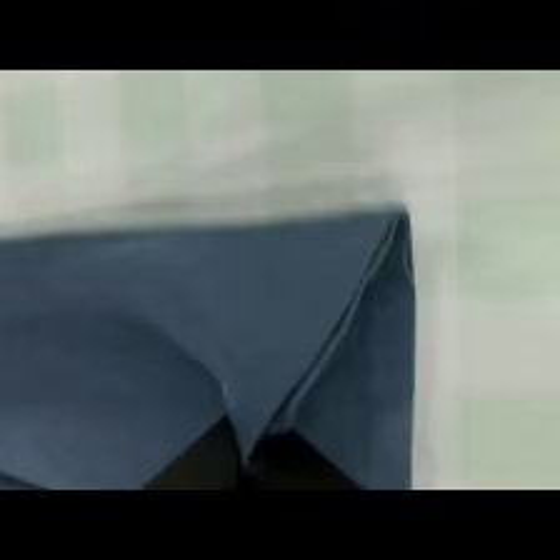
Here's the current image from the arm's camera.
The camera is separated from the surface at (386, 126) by 26.2 centimetres.
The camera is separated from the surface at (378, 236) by 27.0 centimetres.
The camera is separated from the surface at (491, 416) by 26.5 centimetres.
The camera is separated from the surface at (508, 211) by 24.5 centimetres.
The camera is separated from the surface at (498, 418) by 26.3 centimetres.
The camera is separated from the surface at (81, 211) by 35.3 centimetres.
